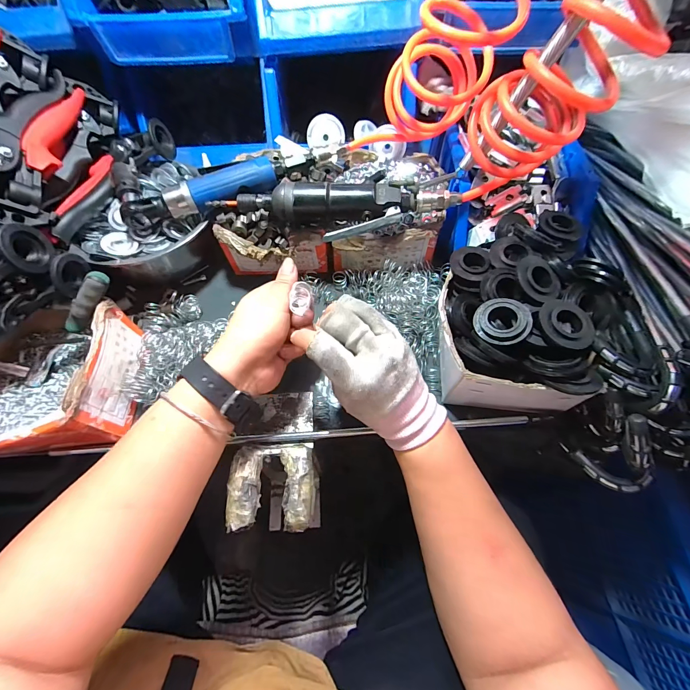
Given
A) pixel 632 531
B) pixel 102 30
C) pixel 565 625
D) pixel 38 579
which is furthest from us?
pixel 632 531

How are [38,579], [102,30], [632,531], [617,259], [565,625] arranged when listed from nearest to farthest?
[38,579]
[565,625]
[617,259]
[102,30]
[632,531]

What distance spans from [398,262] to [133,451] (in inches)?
13.26

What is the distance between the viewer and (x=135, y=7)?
1.210ft

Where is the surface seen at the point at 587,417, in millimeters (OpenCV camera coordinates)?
(240, 72, 315)

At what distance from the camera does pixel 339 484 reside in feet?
2.762

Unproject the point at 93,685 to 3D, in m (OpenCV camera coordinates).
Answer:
(-0.256, 0.346, 0.324)

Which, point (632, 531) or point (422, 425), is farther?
point (632, 531)

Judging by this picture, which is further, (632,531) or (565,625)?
(632,531)

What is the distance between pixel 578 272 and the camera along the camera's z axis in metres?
0.315

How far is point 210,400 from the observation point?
24.6 cm

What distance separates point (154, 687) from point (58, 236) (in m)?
0.507

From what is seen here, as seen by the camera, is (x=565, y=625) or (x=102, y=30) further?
(x=102, y=30)

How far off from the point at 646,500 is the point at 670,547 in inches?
2.00

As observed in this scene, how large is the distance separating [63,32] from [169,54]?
0.132 m

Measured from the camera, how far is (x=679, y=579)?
0.371 metres

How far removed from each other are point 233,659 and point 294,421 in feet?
1.045

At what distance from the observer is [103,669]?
33.4 centimetres

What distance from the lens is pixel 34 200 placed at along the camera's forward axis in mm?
336

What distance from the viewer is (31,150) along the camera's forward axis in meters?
0.342

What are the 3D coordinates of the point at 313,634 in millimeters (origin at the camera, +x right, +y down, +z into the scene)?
(-43, 395, 435)

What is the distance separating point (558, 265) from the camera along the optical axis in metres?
0.307

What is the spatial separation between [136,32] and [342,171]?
28.4cm
